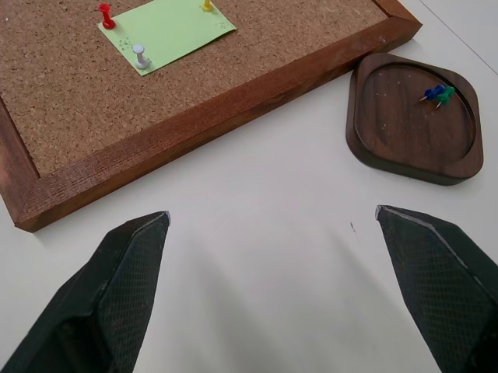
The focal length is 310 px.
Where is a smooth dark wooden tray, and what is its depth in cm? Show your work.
Pixel: (412, 118)
Edge pixels: (347, 102), (481, 136)
Apparent size = √((481 - 347)² + (136 - 102)²) = 138 px
True size ≈ 9.1 cm
Depth = focal length × true size / apparent size = 310 × 9.1 / 138 = 20.4 cm
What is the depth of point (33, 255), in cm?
14.7
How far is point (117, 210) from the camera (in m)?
0.161
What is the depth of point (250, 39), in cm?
20.5
